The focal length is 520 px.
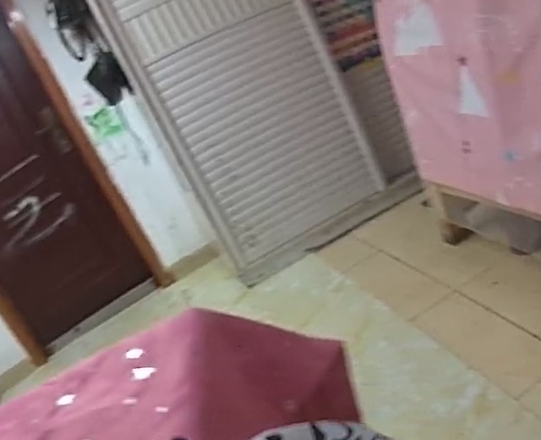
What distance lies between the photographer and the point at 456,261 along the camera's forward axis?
1.700 metres

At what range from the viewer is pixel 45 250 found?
2.579m

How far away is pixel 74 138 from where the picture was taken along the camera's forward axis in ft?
8.170

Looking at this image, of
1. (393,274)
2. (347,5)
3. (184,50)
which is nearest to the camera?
(393,274)

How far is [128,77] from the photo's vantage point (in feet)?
6.323

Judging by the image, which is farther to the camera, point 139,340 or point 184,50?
point 184,50

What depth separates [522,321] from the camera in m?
1.282

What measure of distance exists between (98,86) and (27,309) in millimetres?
1328

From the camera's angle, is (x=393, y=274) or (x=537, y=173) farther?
(x=393, y=274)

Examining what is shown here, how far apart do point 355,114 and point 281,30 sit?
47.6 cm

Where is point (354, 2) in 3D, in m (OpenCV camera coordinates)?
(0.355, -0.989, 2.172)

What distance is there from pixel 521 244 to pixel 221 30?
137.2 cm

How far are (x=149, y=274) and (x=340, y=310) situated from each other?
1.356 meters

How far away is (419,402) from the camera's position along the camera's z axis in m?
1.193

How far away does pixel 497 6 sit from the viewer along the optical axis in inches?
45.73

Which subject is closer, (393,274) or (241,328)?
(241,328)

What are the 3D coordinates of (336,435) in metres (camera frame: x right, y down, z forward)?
(0.014, 0.045, 0.102)

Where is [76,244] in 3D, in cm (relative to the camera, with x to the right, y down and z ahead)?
(-102.1, 9.9, 262.6)

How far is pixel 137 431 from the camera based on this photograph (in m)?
0.264

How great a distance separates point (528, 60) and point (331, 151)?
1.161m

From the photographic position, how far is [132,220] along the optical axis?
262.7cm

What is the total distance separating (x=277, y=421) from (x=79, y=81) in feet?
7.998

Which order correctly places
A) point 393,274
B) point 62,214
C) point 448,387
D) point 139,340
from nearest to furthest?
point 139,340
point 448,387
point 393,274
point 62,214
